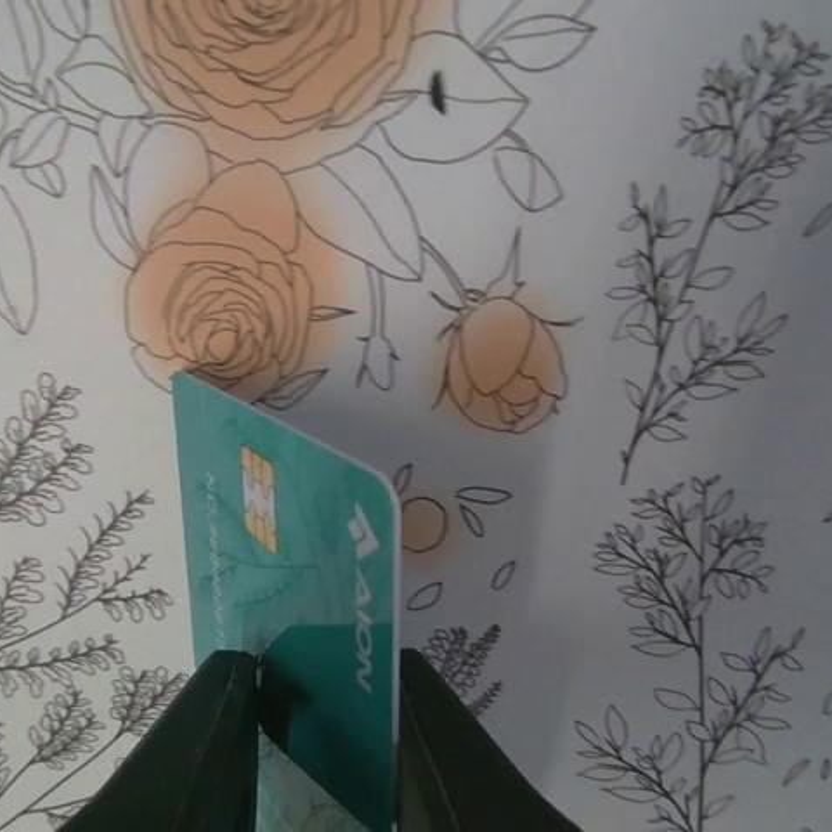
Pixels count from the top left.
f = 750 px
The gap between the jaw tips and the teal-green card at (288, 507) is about 1 inch.
